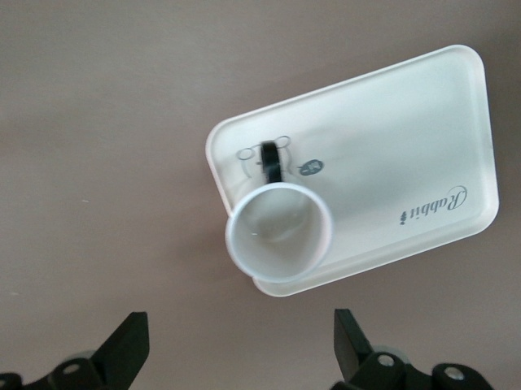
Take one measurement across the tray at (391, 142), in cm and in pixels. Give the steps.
Real size ≈ 22.3 cm
Edge pixels: (336, 84), (394, 260)
Apparent size = √((394 − 336)² + (260 − 84)²) = 185 px
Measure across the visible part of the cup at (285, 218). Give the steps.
Real size ≈ 8.9 cm
Edge pixels: (241, 200), (330, 238)
Apparent size = √((330 − 241)² + (238 − 200)²) = 97 px
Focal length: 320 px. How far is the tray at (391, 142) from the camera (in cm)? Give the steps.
Distance from the camera = focal length × real size ÷ apparent size = 320 × 22.3 ÷ 185 = 38.6 cm
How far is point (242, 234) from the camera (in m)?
0.323
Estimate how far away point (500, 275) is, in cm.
41.0
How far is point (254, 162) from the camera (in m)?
0.348
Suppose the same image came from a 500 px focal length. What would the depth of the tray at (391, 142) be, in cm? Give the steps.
Distance from the camera = focal length × real size ÷ apparent size = 500 × 22.3 ÷ 185 = 60.3 cm
